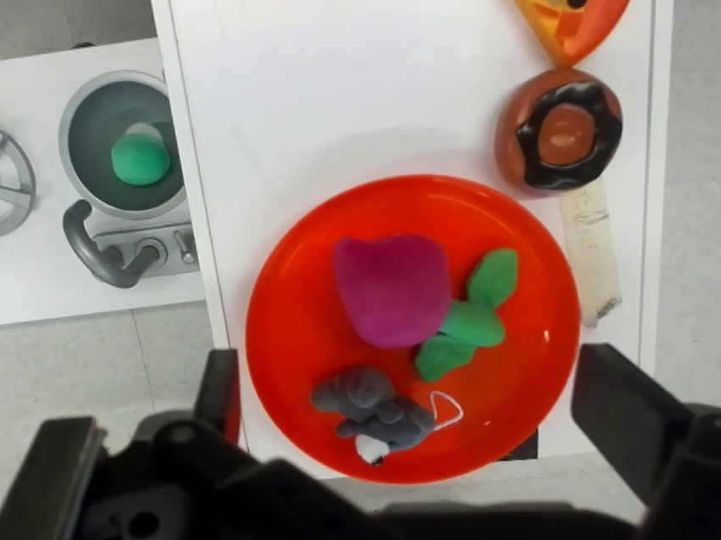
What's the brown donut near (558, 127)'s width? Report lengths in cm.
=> Roughly 5.8 centimetres.
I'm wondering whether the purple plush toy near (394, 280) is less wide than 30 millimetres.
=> No.
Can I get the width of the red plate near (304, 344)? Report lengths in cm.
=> About 18.4 centimetres across.
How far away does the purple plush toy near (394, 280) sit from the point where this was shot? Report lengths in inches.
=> Approximately 12.2 inches.
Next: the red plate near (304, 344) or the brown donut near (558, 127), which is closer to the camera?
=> The brown donut is closer.
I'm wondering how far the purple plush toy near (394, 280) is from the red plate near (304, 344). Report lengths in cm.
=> I get 7.6 centimetres.
